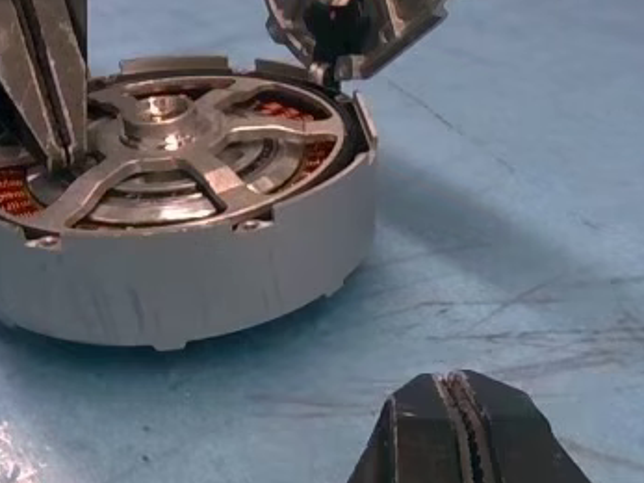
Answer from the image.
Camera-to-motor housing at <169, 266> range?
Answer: 0.130 m
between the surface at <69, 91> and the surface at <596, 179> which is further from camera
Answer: the surface at <596, 179>
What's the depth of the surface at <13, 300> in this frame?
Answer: 0.140 m
